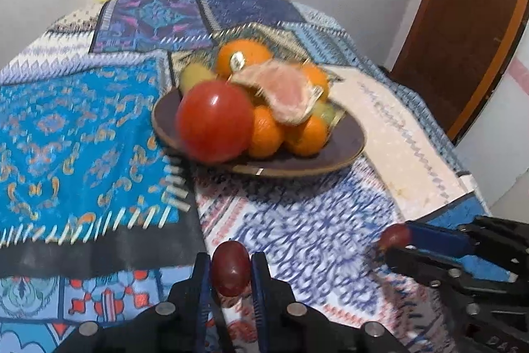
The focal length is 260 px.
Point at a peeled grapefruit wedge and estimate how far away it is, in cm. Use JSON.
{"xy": [290, 95], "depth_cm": 16.5}
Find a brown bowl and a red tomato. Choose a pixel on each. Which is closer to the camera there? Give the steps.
Brown bowl: at (345, 144), depth ≈ 20.0 cm
Red tomato: at (214, 114), depth ≈ 13.0 cm
Depths: 13.0 < 20.0
Closer: red tomato
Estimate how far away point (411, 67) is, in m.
1.474
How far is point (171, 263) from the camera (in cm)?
14.5
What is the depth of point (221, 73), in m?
0.250
